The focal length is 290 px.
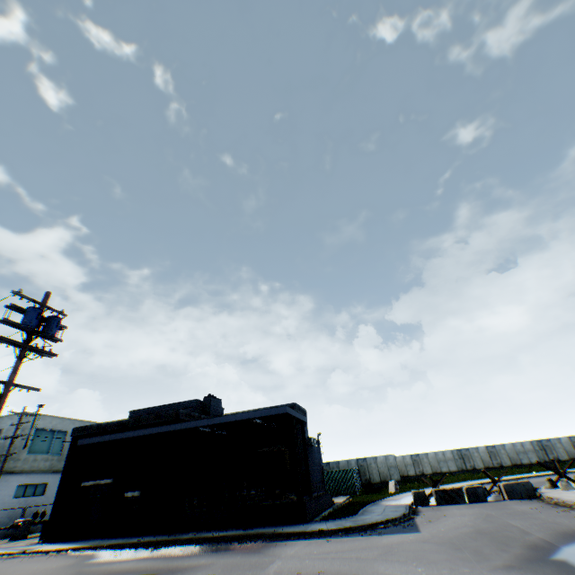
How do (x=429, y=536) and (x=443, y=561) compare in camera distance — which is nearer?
(x=443, y=561)

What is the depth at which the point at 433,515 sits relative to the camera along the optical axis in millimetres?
15375

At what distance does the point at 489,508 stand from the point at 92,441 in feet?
83.7

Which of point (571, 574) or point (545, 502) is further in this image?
point (545, 502)

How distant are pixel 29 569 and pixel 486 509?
2253 cm

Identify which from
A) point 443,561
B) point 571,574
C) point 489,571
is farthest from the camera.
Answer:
point 443,561

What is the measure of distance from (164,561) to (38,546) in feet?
44.0

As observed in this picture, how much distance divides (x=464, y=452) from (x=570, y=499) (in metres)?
35.9

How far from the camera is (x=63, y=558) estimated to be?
14820mm

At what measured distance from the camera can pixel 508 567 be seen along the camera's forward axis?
24.1 feet

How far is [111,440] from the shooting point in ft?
71.2

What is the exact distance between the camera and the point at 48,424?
3030 cm

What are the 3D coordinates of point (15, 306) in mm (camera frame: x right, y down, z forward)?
(-10487, 745, 11094)

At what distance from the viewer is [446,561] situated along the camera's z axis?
8.29 meters

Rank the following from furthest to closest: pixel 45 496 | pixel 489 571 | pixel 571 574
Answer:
pixel 45 496 > pixel 489 571 > pixel 571 574

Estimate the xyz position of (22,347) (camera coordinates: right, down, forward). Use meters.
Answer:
(-10.26, 2.32, 11.15)

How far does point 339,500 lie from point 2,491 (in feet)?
98.6

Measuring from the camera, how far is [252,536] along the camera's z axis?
46.9 ft

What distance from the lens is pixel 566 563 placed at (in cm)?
717

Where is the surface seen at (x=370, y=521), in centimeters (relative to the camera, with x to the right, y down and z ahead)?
(413, 1164, 1430)

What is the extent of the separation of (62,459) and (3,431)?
6285 mm

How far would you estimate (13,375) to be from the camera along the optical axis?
10.5 metres

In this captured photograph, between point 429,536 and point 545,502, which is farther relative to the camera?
point 545,502
